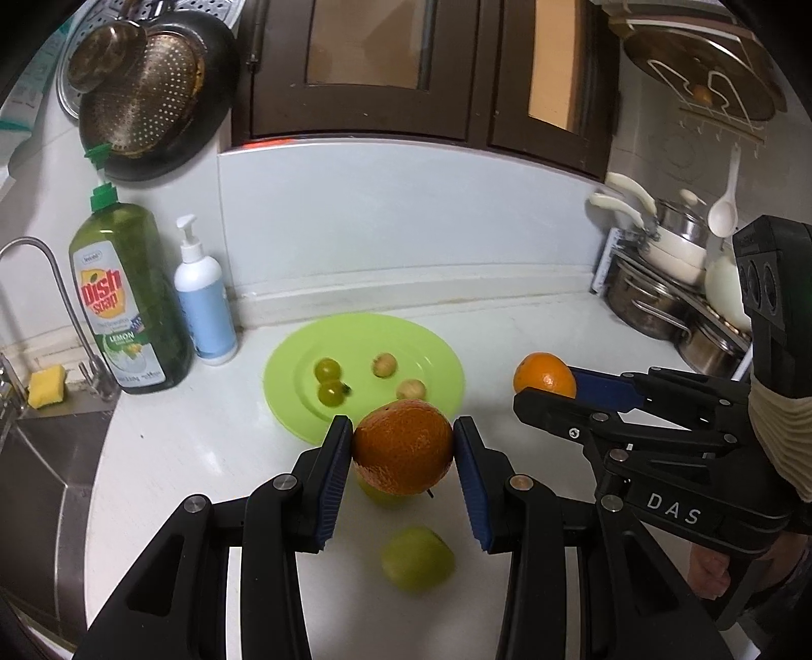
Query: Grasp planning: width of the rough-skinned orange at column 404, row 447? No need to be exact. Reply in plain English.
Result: Just about 4cm.
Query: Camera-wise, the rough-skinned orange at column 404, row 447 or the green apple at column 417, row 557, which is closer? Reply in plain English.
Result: The rough-skinned orange is the nearer one.
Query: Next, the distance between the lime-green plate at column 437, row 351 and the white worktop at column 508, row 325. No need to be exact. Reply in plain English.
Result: Just about 16cm.
